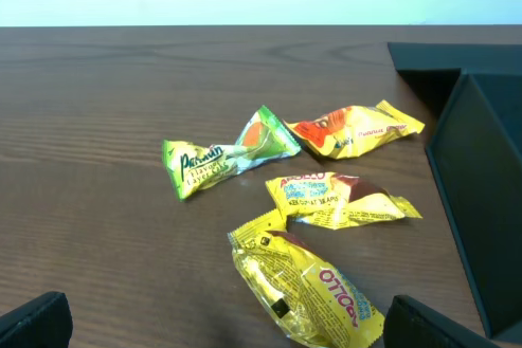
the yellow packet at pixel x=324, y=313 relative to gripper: right: 5.9 centimetres; down: 8.0 centimetres; forward: 7.7 centimetres
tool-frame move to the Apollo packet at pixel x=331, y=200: right: 8.3 centimetres; down: 5.1 centimetres; forward: 16.4 centimetres
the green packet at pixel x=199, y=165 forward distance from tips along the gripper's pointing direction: 20.2 centimetres
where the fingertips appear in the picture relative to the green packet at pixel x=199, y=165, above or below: below
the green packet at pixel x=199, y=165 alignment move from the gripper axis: left: 2.1 centimetres; down: 3.7 centimetres
